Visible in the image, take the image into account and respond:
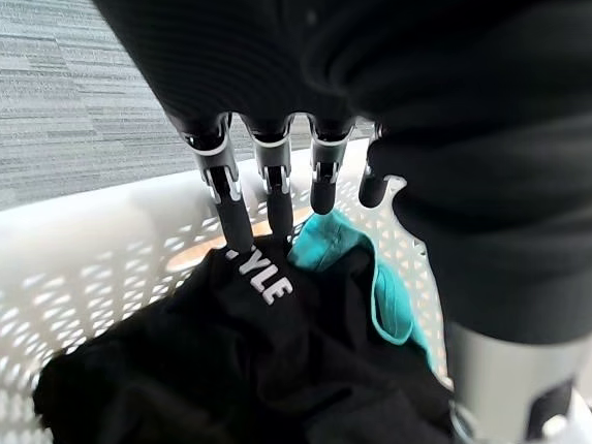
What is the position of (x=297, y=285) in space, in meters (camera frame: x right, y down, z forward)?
(0.001, 0.053, 0.266)

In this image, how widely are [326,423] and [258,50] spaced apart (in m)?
0.21

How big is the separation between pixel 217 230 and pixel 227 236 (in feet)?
0.21

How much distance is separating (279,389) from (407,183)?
196mm

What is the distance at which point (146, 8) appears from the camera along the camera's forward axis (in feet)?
0.20

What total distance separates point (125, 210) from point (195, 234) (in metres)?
0.06

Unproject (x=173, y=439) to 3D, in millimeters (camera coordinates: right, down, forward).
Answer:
(-78, 138, 196)

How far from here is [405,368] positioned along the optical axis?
0.25 meters

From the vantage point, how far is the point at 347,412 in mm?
205

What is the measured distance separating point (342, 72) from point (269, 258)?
0.714 ft

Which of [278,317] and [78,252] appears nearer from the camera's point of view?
[78,252]

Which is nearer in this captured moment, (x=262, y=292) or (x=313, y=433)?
(x=313, y=433)

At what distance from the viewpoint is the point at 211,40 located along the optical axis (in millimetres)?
68

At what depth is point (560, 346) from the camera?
0.224 ft

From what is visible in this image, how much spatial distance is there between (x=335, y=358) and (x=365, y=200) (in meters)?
0.14

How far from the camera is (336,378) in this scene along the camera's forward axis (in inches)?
8.94

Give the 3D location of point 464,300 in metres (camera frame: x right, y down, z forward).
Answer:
(0.038, 0.018, 0.071)

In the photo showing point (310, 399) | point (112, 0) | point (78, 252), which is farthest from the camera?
point (310, 399)

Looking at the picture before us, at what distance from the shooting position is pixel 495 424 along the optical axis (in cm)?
8.3

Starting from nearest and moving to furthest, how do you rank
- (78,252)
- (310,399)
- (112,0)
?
(112,0) → (78,252) → (310,399)

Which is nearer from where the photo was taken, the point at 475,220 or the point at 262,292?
the point at 475,220

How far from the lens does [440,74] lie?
0.170 feet

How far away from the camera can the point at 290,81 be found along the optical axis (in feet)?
0.26
